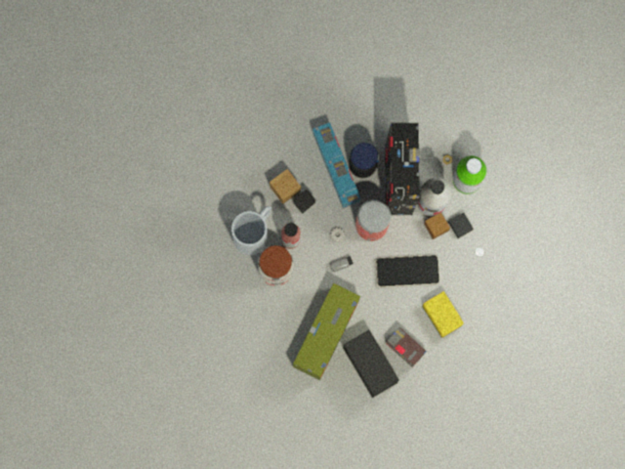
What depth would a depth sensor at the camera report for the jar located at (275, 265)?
roughly 3.92 metres
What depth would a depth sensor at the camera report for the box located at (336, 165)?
roughly 4.02 metres
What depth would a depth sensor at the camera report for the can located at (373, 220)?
roughly 3.93 metres
